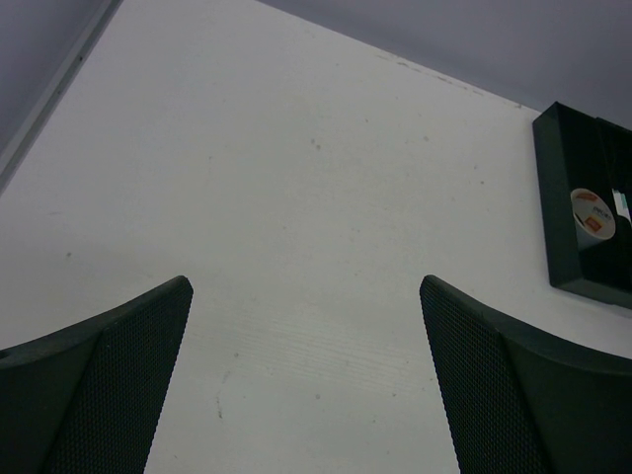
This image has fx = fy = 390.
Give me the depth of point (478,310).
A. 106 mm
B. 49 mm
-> A. 106 mm
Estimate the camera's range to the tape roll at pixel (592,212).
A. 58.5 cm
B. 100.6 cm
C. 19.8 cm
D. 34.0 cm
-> A. 58.5 cm
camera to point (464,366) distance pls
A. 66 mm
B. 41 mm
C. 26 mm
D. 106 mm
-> D. 106 mm
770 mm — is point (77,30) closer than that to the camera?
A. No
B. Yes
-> B. Yes
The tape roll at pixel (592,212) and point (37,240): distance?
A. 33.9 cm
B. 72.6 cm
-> B. 72.6 cm
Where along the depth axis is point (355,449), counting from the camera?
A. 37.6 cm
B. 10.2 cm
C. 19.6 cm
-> A. 37.6 cm
